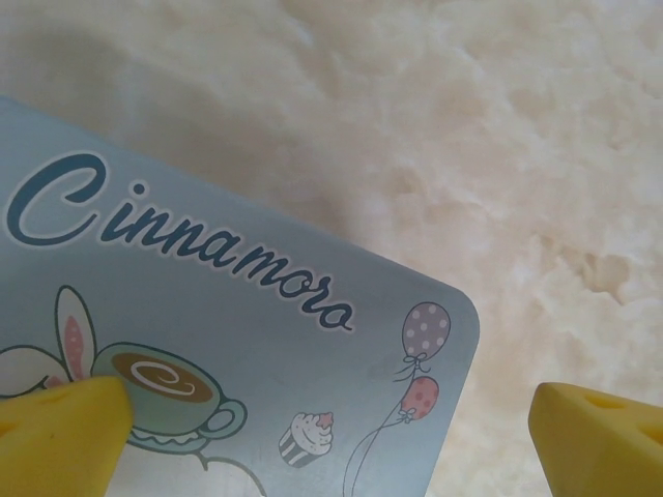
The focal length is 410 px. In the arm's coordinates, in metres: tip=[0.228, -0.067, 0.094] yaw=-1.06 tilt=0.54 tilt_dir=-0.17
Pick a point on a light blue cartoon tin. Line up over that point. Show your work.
Light blue cartoon tin: at (239, 331)
Going straight down, the gripper lands at: (314, 386)
Gap right in the picture ≈ -0.019 m
Gap up in the picture ≈ 0.015 m
Picture right, in the arm's axes = (cos(yaw), sin(yaw)) = (cos(-1.06), sin(-1.06)) = (0.489, -0.872)
Picture up, in the arm's axes = (-sin(yaw), cos(yaw)) = (0.872, 0.489)
Move = gap right * picture right + gap up * picture up = -0.019 * (0.489, -0.872) + 0.015 * (0.872, 0.489) = (0.004, 0.024) m
Goal = tip + move = (0.228, -0.067) + (0.004, 0.024) = (0.232, -0.043) m
Length of the move = sqrt(0.004^2 + 0.024^2) = 0.024 m
Lined up before the move (within 0.02 m)? 0.024 >= 0.02, so no
